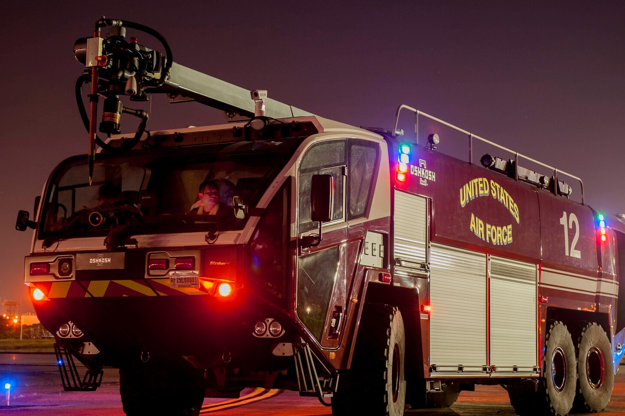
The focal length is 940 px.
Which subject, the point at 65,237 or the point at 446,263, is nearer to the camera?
the point at 65,237

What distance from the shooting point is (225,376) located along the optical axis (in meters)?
10.3

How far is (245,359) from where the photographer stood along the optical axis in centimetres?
987

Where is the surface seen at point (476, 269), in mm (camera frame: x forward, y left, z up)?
(13146, -2294, -854)

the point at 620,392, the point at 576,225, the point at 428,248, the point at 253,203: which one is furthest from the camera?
the point at 620,392

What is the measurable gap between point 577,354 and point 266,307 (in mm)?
9026

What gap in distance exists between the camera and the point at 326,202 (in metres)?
9.30

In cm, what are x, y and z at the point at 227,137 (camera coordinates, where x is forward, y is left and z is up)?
(1054, 95, 79)

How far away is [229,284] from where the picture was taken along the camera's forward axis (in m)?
9.08

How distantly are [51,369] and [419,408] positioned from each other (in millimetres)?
17696

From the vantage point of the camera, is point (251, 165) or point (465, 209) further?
point (465, 209)

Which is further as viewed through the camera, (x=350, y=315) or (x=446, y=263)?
(x=446, y=263)

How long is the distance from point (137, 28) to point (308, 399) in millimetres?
11584

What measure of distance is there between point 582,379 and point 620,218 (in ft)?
15.2

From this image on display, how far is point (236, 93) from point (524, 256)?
573 cm

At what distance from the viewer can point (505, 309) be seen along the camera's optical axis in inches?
544

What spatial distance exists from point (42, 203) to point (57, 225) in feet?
1.23

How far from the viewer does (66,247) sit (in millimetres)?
10058

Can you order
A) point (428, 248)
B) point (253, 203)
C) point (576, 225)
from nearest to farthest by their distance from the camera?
point (253, 203) < point (428, 248) < point (576, 225)

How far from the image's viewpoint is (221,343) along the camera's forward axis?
9831 millimetres

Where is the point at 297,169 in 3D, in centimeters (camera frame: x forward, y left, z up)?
(952, 15, 39)

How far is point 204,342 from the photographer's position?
9921 mm

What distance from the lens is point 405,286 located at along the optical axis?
11202mm
